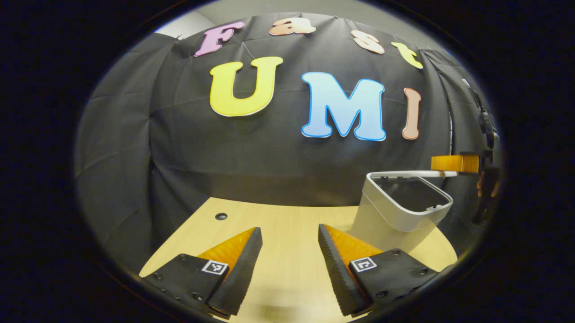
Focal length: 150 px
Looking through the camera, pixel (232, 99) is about 510 mm away.
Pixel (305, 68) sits 459 mm from the camera.
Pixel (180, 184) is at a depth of 670 mm.
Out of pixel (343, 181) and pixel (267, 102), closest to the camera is pixel (267, 102).
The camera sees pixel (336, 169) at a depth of 579 mm.
